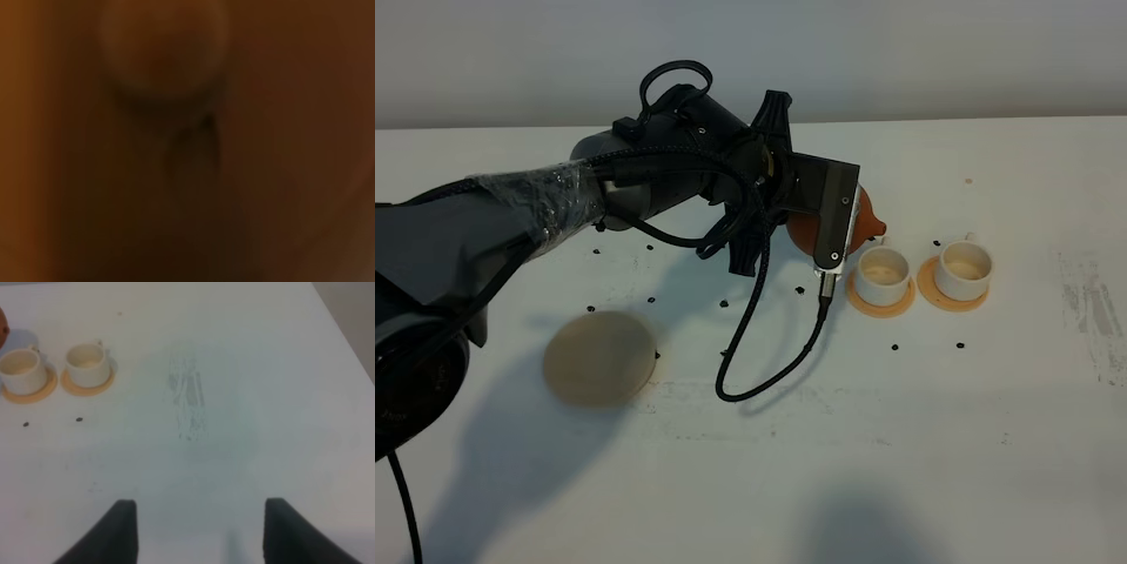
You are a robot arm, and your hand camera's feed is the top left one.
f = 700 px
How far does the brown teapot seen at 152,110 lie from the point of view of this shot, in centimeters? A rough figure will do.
8 cm.

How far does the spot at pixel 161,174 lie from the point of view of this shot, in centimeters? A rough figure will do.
8 cm.

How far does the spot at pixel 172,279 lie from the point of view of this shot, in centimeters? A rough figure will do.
8 cm.

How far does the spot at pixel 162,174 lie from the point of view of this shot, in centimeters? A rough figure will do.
8 cm.

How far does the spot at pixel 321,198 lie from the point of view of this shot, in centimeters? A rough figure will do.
8 cm.

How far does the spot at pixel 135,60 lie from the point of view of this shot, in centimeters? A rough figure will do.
8 cm.

